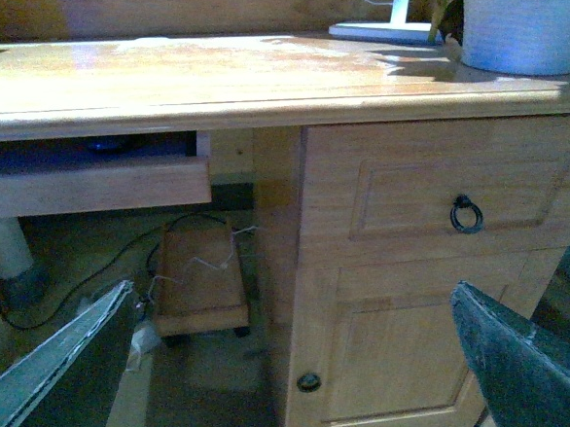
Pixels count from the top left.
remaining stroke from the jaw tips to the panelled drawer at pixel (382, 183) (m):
0.32
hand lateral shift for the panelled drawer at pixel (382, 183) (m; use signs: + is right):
0.13
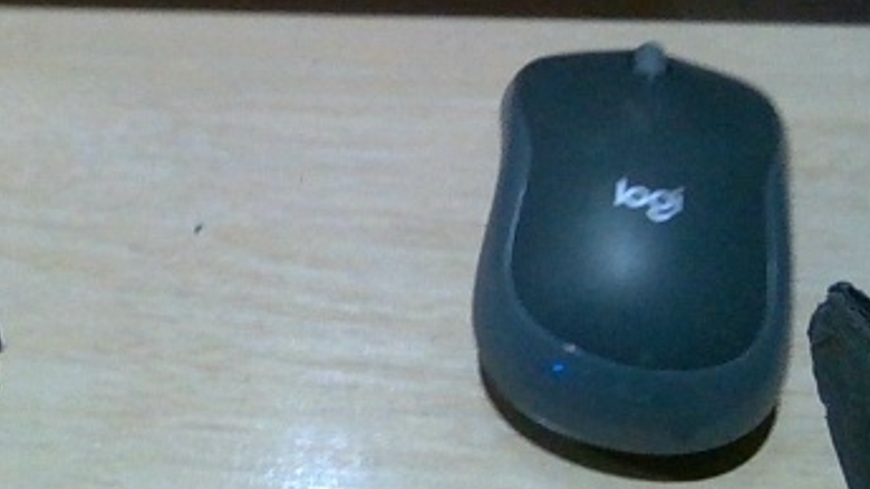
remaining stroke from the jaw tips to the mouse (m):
0.05
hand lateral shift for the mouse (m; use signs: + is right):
0.04
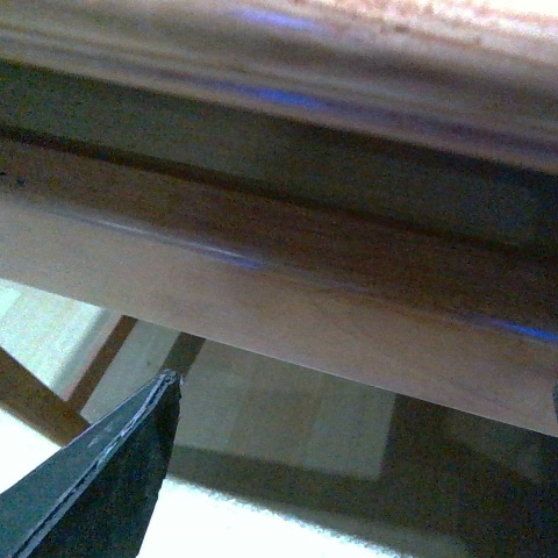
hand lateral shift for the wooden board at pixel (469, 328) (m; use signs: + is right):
0.02
